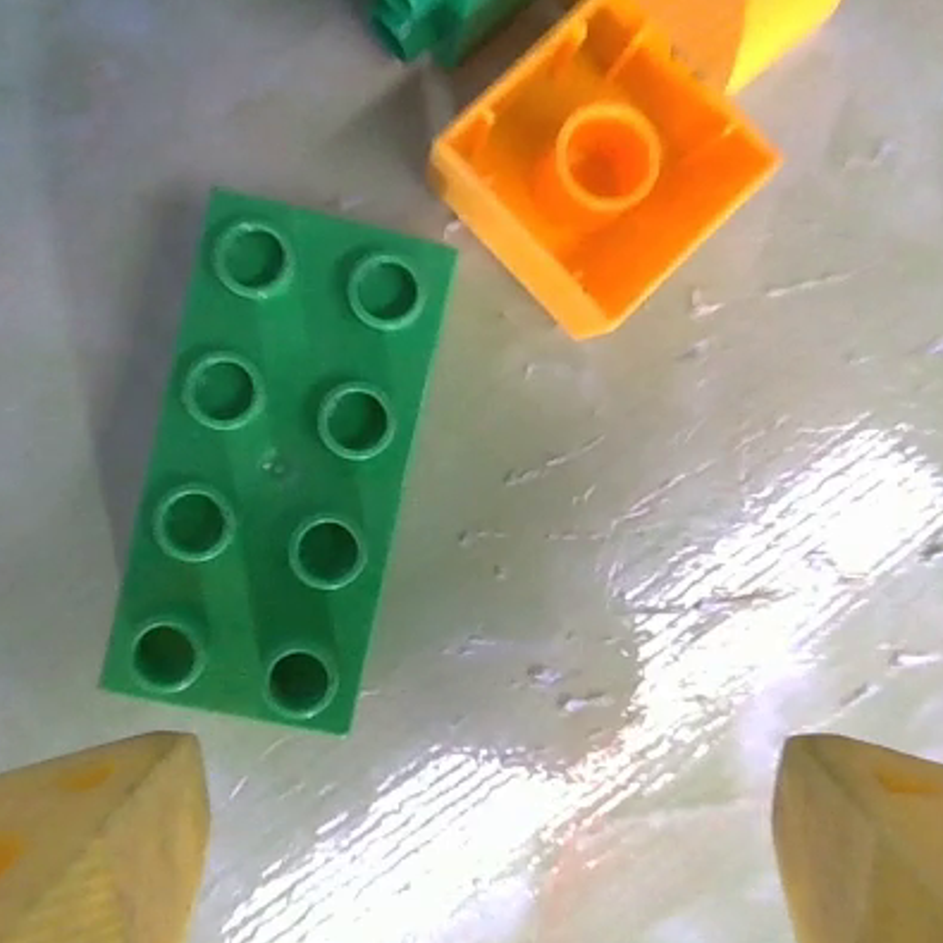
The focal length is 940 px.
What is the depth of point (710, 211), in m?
0.118
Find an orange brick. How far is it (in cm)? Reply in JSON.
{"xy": [607, 177], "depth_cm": 12.0}
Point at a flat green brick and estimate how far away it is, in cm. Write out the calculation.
Location: (275, 483)
Edge pixels: (222, 711), (335, 218)
Size in pixels = √((335 − 222)² + (711 − 218)²) = 506 px
True size ≈ 6.2 cm
Distance = focal length × true size / size in pixels = 940 × 6.2 / 506 = 11.5 cm
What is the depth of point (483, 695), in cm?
13.9
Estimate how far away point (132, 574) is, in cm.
11.2
